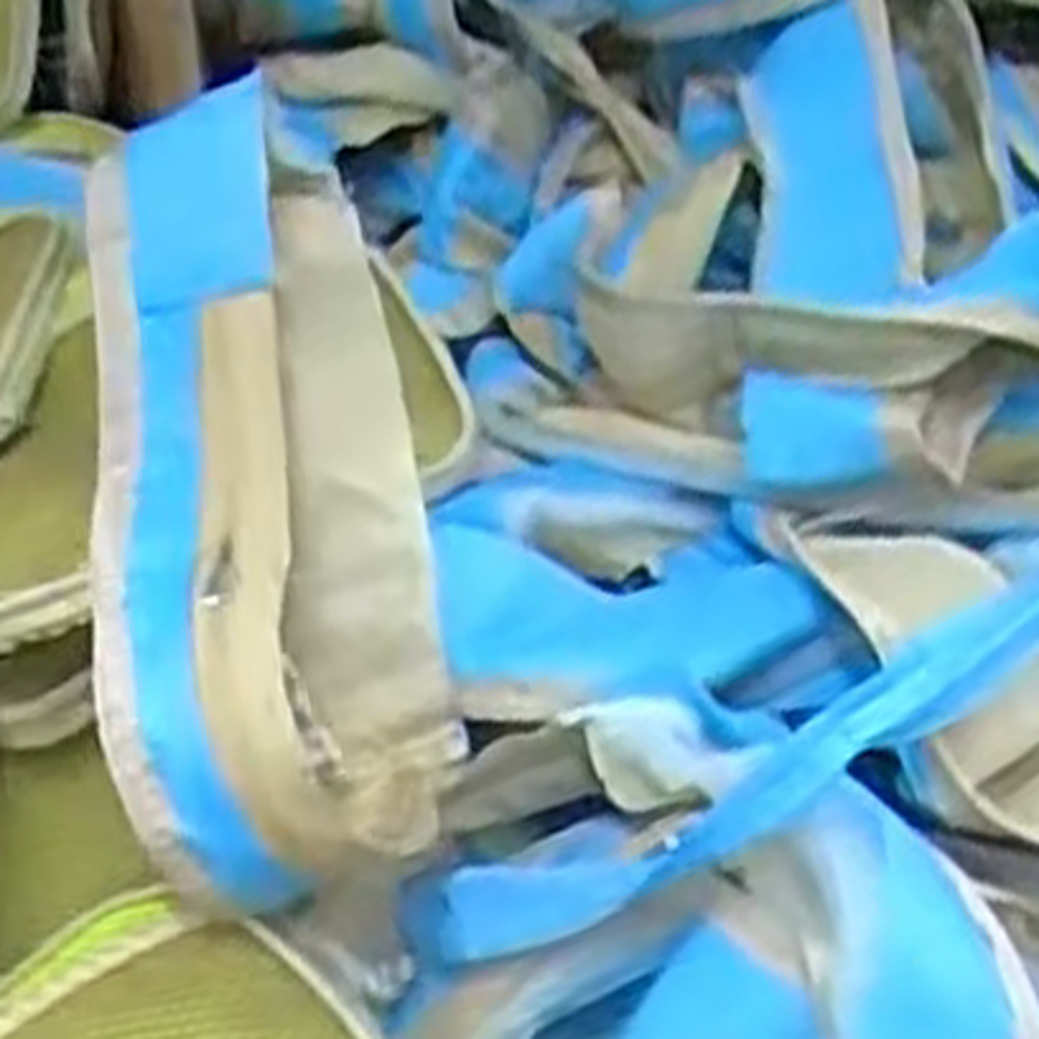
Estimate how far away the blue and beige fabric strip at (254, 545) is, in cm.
52.8
